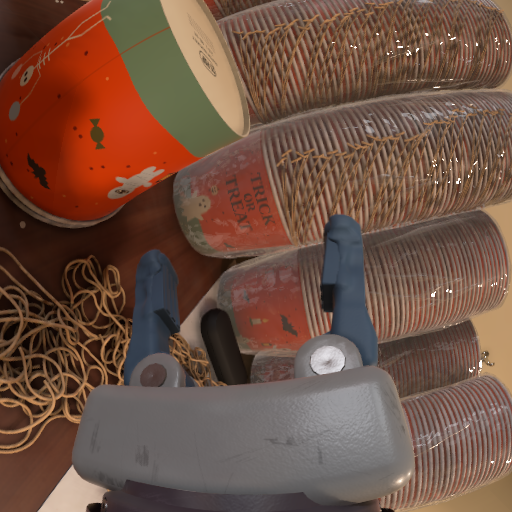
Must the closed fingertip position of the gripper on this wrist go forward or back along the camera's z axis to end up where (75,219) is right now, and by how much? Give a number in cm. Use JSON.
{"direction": "forward", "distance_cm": 4.2}

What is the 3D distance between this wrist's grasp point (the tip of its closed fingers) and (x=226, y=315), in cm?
24.2

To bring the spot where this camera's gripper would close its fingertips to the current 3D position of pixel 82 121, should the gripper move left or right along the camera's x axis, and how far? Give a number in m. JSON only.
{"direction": "left", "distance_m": 0.082}

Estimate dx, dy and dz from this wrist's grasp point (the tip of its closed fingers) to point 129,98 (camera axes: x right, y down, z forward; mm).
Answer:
(-54, -70, -27)

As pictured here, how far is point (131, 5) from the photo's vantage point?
0.227ft

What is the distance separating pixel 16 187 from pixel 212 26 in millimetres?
200

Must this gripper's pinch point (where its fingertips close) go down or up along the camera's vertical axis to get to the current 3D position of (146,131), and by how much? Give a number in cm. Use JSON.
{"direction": "up", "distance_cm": 6.0}

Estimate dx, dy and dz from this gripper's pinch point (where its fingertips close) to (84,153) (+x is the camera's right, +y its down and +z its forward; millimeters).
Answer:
(-88, -53, -10)

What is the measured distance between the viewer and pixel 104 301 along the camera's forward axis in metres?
0.183

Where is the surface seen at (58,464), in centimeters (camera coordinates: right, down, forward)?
(-13.4, 14.2, 10.0)

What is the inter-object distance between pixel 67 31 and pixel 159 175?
0.113 metres

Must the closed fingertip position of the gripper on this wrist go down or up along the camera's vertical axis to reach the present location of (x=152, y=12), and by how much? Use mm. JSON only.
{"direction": "up", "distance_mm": 102}

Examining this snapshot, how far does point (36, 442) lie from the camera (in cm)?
9.4

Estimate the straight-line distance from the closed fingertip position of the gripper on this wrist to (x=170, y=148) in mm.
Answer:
71

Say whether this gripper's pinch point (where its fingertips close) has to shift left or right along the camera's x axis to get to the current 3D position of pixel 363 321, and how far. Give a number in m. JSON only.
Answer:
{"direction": "right", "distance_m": 0.036}

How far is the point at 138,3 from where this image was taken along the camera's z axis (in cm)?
6.9

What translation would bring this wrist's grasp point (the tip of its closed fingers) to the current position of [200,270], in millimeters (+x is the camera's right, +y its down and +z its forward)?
(-75, 24, 247)

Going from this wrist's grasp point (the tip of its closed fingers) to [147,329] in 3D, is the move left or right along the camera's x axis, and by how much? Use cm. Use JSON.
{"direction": "left", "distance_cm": 3.4}

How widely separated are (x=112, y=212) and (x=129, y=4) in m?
0.172

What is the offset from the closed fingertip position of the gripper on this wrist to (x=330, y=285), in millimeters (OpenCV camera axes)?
(30, 13, -39)
